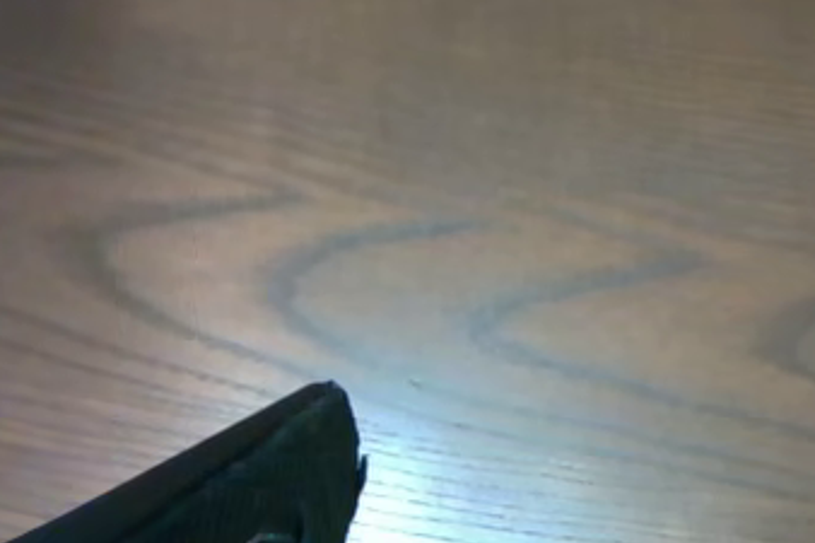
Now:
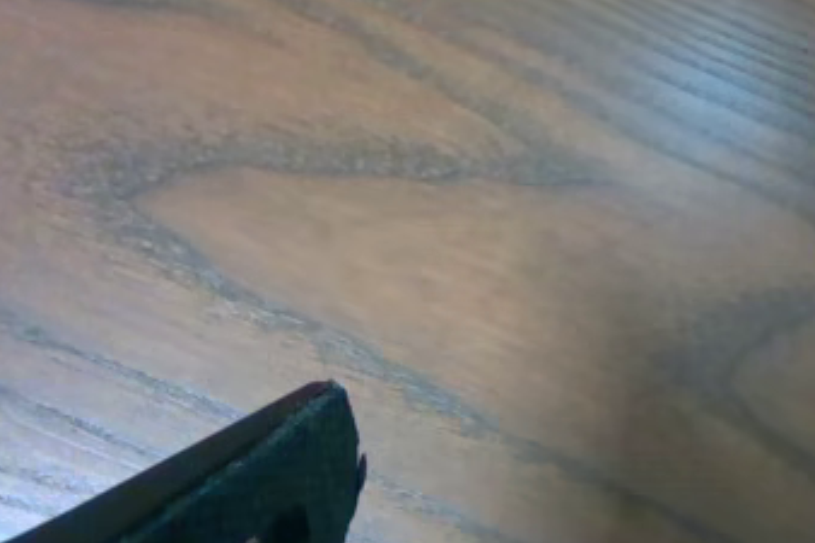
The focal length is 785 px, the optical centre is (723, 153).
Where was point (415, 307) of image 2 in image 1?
[630, 352]
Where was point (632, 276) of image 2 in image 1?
[731, 310]
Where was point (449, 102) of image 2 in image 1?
[614, 240]
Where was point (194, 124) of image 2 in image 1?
[498, 286]
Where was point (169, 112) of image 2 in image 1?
[486, 283]
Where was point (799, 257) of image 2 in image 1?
out of view
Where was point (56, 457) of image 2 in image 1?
[505, 450]
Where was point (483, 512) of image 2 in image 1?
[688, 439]
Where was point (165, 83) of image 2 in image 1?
[477, 268]
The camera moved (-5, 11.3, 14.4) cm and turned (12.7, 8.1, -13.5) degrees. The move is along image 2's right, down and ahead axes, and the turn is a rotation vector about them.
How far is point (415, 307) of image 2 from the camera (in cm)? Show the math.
Match in image 1: (630, 352)
Lens distortion: small
Corrected for the turn = (630, 352) rotated by (-12.7, -8.1, 13.5) degrees = (430, 515)
Shift in y = 515 - 307 = 208 px
Pixels from centre = 515 - 153 = 362 px
Depth = (focal length * move down - pixels from centre * move ahead) / shift = (785 * 11.3 - 362 * 14.4) / 208 = (8870.5 - 5212.8) / 208 = 3657.7 / 208 = 17.6 cm
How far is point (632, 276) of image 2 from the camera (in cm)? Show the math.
Match in image 1: (731, 310)
Lens distortion: small
Corrected for the turn = (731, 310) rotated by (-12.7, -8.1, 13.5) degrees = (554, 488)
Shift in y = 488 - 276 = 212 px
Pixels from centre = 488 - 153 = 335 px
Depth = (focal length * move down - pixels from centre * move ahead) / shift = (785 * 11.3 - 335 * 14.4) / 212 = (8870.5 - 4824) / 212 = 4046.5 / 212 = 19.1 cm
